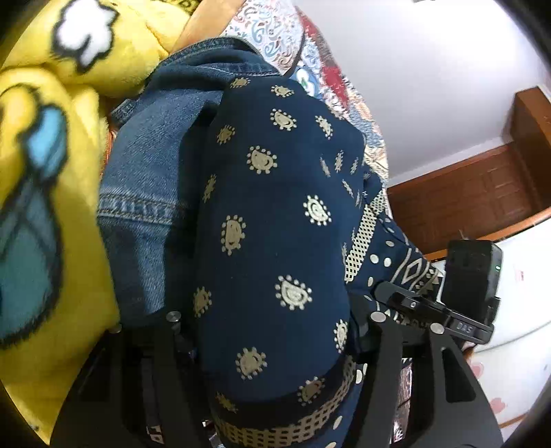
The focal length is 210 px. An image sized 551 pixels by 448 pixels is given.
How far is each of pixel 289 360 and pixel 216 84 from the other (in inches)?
6.03

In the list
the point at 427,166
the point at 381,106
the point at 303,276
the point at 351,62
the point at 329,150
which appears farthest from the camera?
the point at 427,166

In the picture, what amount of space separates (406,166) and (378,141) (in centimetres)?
180.4

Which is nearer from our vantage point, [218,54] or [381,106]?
[218,54]

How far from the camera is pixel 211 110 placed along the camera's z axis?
11.2 cm

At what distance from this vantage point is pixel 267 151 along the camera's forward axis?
8.3 cm

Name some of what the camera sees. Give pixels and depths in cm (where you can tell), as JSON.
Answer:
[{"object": "yellow plush blanket", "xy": [52, 172]}, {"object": "wooden cabinet", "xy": [465, 193]}, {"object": "navy garment", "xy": [269, 193], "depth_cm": 7.8}]

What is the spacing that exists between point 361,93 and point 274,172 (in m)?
1.40

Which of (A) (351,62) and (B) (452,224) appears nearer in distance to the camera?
(A) (351,62)

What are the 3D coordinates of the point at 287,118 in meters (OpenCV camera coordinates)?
(0.006, -0.050, 0.091)

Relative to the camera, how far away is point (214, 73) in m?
0.11

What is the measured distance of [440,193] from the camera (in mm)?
1661

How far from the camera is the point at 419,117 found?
1.17 meters

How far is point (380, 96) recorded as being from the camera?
1.07 m

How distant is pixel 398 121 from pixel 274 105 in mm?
1660

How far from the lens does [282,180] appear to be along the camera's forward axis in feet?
0.26

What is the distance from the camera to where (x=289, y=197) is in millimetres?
78

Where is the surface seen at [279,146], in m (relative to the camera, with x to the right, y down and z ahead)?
(0.002, -0.032, 0.085)
